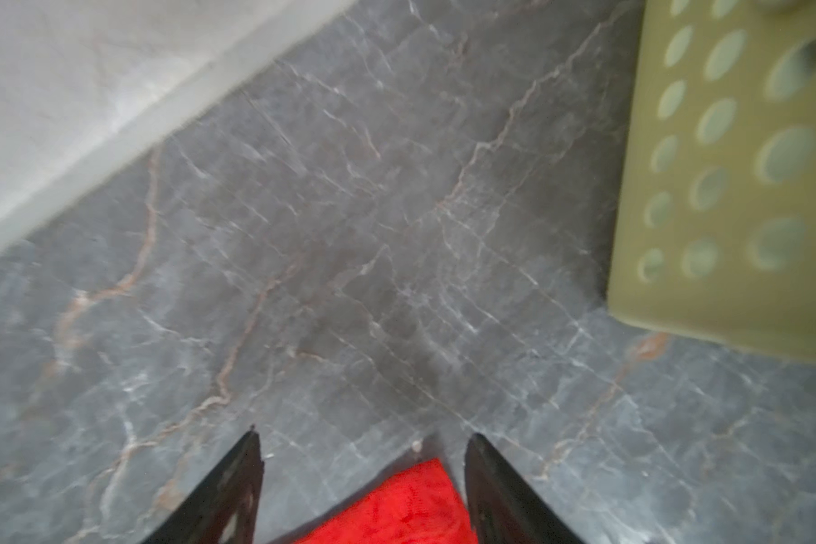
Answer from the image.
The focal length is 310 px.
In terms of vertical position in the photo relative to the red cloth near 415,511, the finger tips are further up.
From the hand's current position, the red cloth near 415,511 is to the right.
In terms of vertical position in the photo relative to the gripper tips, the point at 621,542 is further down.
